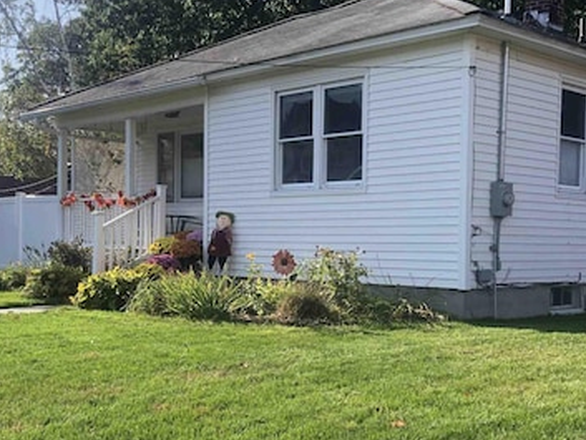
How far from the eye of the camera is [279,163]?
1200cm

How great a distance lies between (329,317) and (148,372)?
10.9 feet

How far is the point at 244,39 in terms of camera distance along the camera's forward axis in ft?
51.3

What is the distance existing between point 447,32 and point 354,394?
5603 mm

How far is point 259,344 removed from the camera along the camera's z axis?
7.31 meters

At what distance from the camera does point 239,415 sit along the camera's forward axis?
191 inches

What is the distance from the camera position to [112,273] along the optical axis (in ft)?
35.5

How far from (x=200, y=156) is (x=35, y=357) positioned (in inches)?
373

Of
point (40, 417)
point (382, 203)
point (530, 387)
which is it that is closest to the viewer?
point (40, 417)

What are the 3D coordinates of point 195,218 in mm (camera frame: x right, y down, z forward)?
(-1855, -27, 15063)

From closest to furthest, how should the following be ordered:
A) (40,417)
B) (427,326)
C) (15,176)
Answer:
(40,417) → (427,326) → (15,176)

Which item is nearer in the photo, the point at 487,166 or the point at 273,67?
the point at 487,166

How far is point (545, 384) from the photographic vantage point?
19.0 ft

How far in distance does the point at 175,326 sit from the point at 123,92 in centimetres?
712

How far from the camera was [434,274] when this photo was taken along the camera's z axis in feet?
32.8

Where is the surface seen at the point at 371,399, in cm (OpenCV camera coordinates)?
(52, 119, 527)

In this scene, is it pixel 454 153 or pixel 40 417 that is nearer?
pixel 40 417

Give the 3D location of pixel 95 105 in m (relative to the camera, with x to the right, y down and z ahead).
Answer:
(-3.73, -2.15, 15.09)

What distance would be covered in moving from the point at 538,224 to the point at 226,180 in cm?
483

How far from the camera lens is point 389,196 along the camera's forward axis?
10.5 meters

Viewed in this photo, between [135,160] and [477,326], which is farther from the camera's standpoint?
[135,160]

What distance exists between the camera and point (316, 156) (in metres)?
11.4

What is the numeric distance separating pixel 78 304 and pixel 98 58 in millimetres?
17252
